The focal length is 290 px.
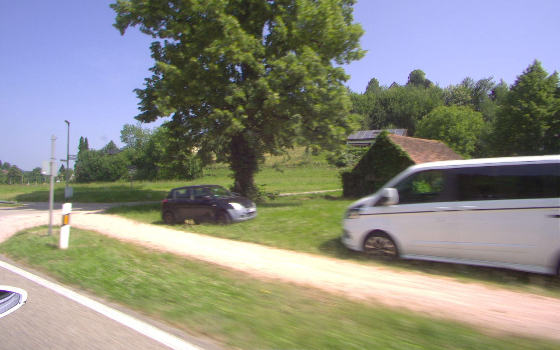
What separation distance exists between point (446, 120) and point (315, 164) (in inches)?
1112

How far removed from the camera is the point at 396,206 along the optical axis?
5522mm

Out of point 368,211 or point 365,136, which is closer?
point 368,211

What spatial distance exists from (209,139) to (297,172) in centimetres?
4653

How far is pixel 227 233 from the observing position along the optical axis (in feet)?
27.5

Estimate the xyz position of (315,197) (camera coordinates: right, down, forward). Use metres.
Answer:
(3.06, 1.46, 24.88)

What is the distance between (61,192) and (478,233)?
100ft

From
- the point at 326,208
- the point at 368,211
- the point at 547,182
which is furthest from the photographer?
the point at 326,208

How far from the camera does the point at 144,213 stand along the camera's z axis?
584 inches

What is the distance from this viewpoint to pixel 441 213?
504 cm

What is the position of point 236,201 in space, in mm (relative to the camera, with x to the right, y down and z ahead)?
(-1580, 725, 10189)

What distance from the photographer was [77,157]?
23.9 m

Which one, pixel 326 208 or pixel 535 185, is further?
pixel 326 208

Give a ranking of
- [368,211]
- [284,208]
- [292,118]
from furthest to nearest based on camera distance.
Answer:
1. [292,118]
2. [284,208]
3. [368,211]

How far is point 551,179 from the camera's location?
4.24 meters

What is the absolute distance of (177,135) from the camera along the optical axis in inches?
751

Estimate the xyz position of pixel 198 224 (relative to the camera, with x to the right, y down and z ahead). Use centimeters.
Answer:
(-307, 158, 1079)

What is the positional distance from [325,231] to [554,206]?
16.8ft

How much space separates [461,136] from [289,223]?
167ft

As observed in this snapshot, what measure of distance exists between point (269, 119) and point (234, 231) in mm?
10844

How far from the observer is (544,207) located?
429cm

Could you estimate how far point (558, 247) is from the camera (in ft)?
13.8
